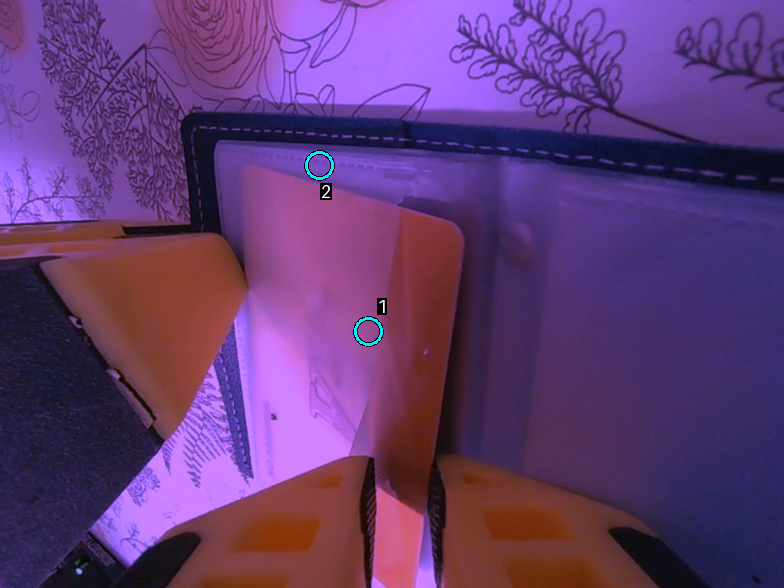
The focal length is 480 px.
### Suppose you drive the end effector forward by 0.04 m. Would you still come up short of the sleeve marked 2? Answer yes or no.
no

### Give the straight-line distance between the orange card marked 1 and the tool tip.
~0.030 m

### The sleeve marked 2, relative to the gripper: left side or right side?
left

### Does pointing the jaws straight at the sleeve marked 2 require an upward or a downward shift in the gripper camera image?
up

